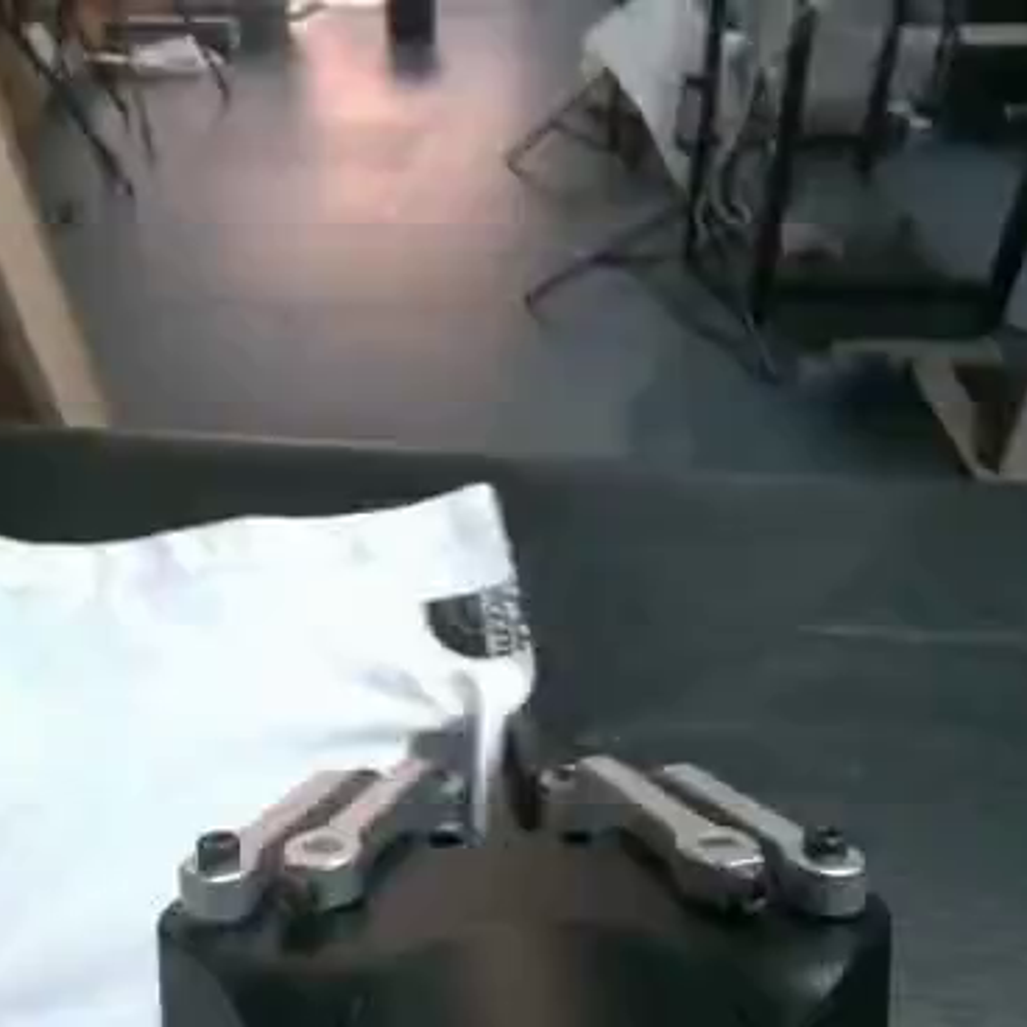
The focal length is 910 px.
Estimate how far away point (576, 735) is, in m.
0.21
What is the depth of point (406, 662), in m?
0.22
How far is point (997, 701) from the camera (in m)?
0.21
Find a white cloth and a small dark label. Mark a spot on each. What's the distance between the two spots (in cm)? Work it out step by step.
White cloth: at (90, 696), depth ≈ 22.3 cm
Small dark label: at (475, 620), depth ≈ 23.4 cm
Gap in the image plane ≈ 9.7 cm
Depth gap = 23.4 - 22.3 = 1.1 cm
Total distance = √(gap in the image plane² + depth gap²) = √(9.7² + 1.1²) = 9.8 cm
